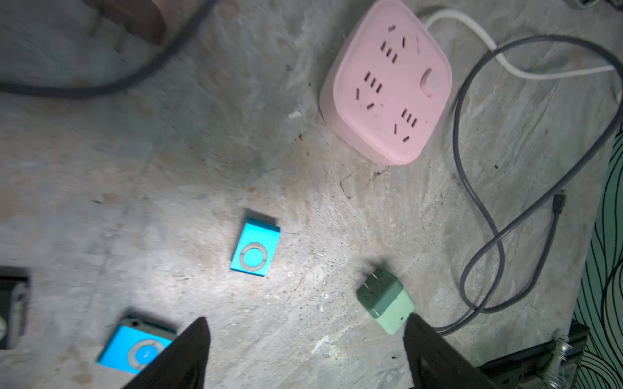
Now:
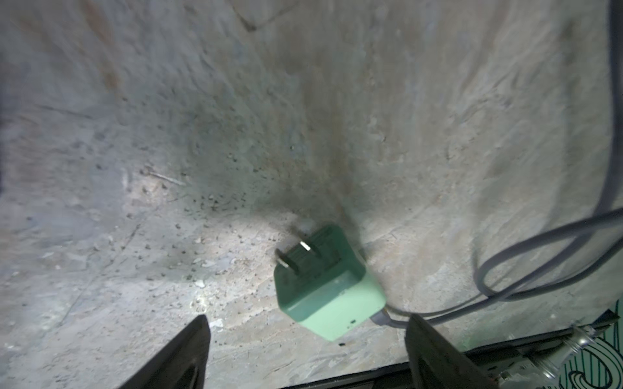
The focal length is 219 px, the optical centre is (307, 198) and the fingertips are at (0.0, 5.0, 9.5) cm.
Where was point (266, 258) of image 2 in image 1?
[351, 291]
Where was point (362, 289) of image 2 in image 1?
[404, 295]
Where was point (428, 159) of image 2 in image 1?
[415, 231]
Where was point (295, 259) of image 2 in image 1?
[369, 285]
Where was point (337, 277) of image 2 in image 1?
[392, 286]
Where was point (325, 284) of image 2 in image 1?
[387, 292]
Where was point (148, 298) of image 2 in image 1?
[298, 321]
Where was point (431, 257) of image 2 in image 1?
[431, 283]
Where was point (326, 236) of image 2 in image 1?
[380, 272]
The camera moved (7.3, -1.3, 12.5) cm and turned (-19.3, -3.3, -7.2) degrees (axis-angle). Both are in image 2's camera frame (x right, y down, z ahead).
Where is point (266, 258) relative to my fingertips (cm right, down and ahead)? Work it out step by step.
In image 1: (351, 291)
Lens distortion: small
With the camera's turn undone = (351, 291) rotated by (19.3, 3.3, 7.2) degrees = (353, 218)
Parallax in x = 353 − 266 = 87 px
Pixels from centre = 353 − 307 = 46 px
Depth = (focal length × move right − pixels from centre × move ahead) / parallax = (219 × 7.3 − 46 × 12.5) / 87 = (1598.7 − 575) / 87 = 1023.7 / 87 = 11.8 cm
Right of the camera ≈ -2.2 cm
Down from the camera ≈ 3.0 cm
Offset = (right, down, depth) − fingertips = (-2.2, 3.0, 11.8) − (0.0, 5.0, 9.5) = (-2.2, -2.0, 2.3) cm
Between the fingers? no
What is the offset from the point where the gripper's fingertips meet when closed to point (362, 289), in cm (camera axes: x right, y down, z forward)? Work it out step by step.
In image 1: (404, 295)
Lens distortion: small, but non-square pixels can throw off triangulation
Depth ≈ 9.8 cm
Right of the camera ≈ 2.5 cm
Down from the camera ≈ 3.9 cm
Offset = (right, down, depth) − fingertips = (2.5, 3.9, 9.8) − (0.0, 5.0, 9.5) = (2.5, -1.1, 0.3) cm
Between the fingers? maybe
